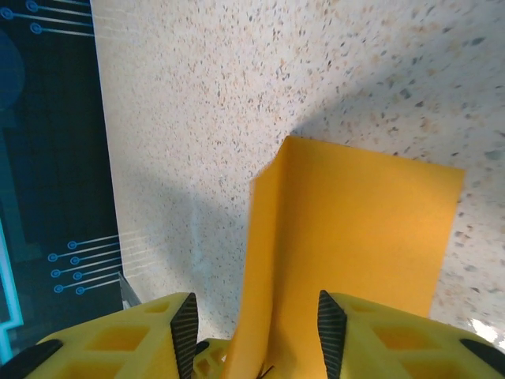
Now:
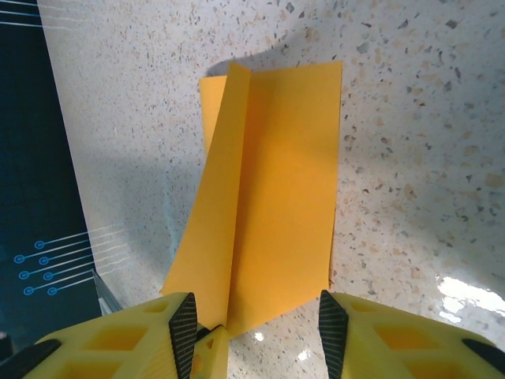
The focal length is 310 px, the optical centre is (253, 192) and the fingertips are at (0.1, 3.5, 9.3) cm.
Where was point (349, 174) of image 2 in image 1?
[456, 268]
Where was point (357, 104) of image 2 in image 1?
[478, 206]
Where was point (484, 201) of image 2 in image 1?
out of view
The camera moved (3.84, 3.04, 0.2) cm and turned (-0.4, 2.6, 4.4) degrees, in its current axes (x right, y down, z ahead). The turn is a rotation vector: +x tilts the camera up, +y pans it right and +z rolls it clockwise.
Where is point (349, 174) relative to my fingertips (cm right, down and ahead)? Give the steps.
In image 1: (456, 268)
Lens distortion: small
With the camera's turn undone = (456, 268) rotated by (0.4, -2.6, -4.4) degrees = (441, 249)
Parallax in x = 441 - 349 = 92 px
Pixels from centre = 441 - 253 = 188 px
Depth = (focal length * move right - pixels from centre * move ahead) / parallax = (310 * 3.84 - 188 * 0.2) / 92 = (1190.4 - 37.6) / 92 = 1152.8 / 92 = 12.5 cm
Right of the camera = (x - centre x) * depth / focal length = (349 - 253) * 12.5 / 310 = 3.9 cm
Down from the camera = (y - centre y) * depth / focal length = (174 - 192) * 12.5 / 310 = -0.7 cm
Offset = (right, down, depth) - fingertips = (3.9, -0.7, 12.5) - (0.1, 3.5, 9.3) = (3.8, -4.2, 3.2) cm
Between the fingers? no
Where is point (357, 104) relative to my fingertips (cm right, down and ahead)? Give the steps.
In image 1: (478, 206)
Lens distortion: small
With the camera's turn undone = (478, 206) rotated by (0.4, -2.6, -4.4) degrees = (457, 187)
Parallax in x = 457 - 357 = 100 px
Pixels from centre = 457 - 253 = 204 px
Depth = (focal length * move right - pixels from centre * move ahead) / parallax = (310 * 3.84 - 204 * 0.2) / 100 = (1190.4 - 40.8) / 100 = 1149.6 / 100 = 11.5 cm
Right of the camera = (x - centre x) * depth / focal length = (357 - 253) * 11.5 / 310 = 3.9 cm
Down from the camera = (y - centre y) * depth / focal length = (104 - 192) * 11.5 / 310 = -3.3 cm
Offset = (right, down, depth) - fingertips = (3.9, -3.3, 11.5) - (0.1, 3.5, 9.3) = (3.8, -6.8, 2.2) cm
Between the fingers? no
